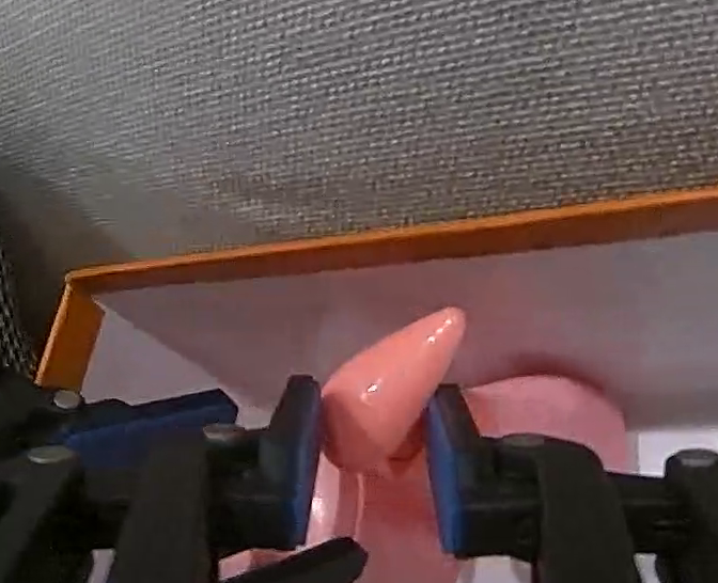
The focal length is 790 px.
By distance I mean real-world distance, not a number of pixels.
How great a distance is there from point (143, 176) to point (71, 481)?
0.548ft

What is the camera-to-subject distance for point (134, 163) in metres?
0.238

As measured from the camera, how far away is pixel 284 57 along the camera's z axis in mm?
190

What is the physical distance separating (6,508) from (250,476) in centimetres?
3.1

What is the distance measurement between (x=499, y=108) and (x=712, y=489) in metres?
0.116

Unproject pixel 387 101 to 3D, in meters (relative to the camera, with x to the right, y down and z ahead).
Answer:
(0.007, -0.045, 0.189)

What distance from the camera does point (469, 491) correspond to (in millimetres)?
97

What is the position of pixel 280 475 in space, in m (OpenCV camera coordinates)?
(-0.010, 0.023, 0.099)

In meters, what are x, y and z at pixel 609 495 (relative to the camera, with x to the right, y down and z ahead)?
(0.027, 0.023, 0.085)

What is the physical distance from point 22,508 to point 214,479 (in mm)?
25

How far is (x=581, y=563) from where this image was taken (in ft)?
0.234

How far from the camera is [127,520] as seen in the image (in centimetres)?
7.8

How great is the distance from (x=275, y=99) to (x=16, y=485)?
138 millimetres

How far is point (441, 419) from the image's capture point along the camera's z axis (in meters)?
0.121

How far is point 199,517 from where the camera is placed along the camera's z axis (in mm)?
80

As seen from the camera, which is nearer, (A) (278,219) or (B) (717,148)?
(B) (717,148)

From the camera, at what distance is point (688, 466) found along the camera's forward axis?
0.090 meters

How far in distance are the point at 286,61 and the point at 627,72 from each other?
0.265ft

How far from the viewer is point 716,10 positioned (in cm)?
14.2
